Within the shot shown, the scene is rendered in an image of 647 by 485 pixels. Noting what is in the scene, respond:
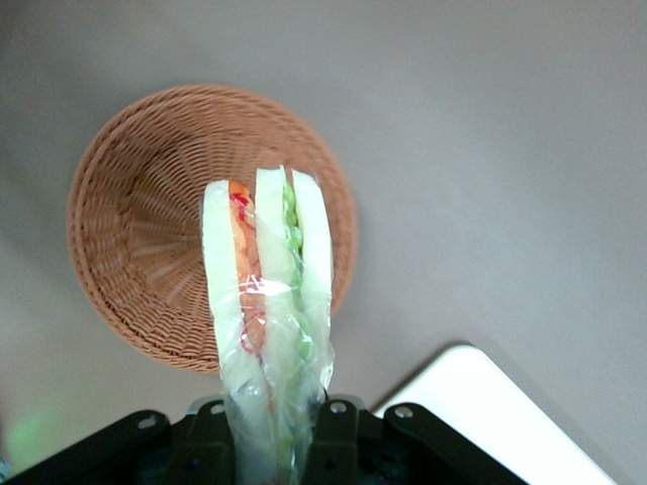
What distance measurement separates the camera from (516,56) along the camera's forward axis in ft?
1.322

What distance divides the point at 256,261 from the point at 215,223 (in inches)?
1.03

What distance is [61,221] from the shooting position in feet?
1.472

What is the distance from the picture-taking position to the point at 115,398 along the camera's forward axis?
1.606 feet

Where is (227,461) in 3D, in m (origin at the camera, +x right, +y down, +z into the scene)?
(-0.024, 0.051, 0.094)

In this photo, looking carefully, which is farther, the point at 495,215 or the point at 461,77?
the point at 495,215

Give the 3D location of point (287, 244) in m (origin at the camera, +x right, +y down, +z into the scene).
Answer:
(-0.015, -0.001, 0.151)

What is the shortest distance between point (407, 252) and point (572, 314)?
0.681ft

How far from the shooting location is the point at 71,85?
1.379 feet

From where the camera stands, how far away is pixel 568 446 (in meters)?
0.481

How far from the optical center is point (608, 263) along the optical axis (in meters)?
0.441

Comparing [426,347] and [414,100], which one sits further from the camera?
[426,347]

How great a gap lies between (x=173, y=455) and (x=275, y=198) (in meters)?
0.102

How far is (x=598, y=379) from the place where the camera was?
467mm

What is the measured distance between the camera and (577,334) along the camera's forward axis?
458 mm

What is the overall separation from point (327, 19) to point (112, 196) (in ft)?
0.953

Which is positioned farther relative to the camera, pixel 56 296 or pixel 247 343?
pixel 56 296
